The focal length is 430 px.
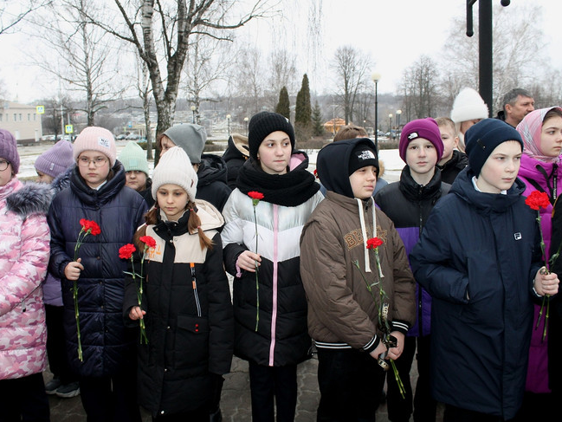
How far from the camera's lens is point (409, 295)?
105 inches

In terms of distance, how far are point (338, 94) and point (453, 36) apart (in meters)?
24.7

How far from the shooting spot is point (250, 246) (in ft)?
8.94

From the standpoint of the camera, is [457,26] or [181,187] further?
[457,26]

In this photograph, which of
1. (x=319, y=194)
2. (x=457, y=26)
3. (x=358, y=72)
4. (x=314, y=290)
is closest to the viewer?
(x=314, y=290)

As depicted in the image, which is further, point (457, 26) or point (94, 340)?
point (457, 26)

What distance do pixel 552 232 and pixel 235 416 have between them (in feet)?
8.26

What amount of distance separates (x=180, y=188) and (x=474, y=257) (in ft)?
5.80

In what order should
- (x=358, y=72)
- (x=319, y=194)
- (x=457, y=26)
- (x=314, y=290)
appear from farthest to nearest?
(x=358, y=72) → (x=457, y=26) → (x=319, y=194) → (x=314, y=290)

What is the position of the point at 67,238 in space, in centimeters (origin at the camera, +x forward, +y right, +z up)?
(276, -139, -18)

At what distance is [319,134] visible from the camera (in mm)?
54963

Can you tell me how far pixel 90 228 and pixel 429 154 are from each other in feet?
7.36

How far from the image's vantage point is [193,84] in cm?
3045

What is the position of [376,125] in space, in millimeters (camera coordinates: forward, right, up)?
(23274, 5159, 4651)

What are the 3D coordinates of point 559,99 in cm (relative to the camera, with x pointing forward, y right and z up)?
(6885, 4431, 1776)

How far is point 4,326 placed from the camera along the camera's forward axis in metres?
2.72

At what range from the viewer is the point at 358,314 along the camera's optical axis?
2.35m

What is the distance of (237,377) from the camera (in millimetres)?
3910

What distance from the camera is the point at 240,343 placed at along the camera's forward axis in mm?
2675

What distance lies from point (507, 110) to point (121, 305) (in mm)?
4143

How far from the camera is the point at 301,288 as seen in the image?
2.64m

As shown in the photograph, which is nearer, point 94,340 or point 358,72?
point 94,340

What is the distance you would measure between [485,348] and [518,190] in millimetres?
900
